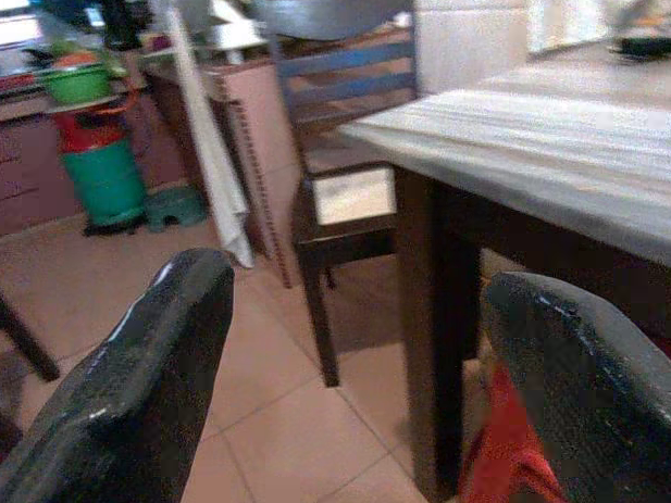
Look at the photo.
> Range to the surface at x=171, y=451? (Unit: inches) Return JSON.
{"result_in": 2.7}
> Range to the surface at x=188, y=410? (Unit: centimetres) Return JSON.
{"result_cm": 7.4}
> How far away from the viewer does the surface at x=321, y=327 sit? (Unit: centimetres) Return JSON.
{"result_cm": 95.6}
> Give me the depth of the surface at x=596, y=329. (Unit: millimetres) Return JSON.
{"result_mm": 69}
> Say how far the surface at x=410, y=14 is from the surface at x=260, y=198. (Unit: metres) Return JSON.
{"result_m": 0.595}
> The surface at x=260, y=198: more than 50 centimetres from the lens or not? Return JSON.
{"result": true}
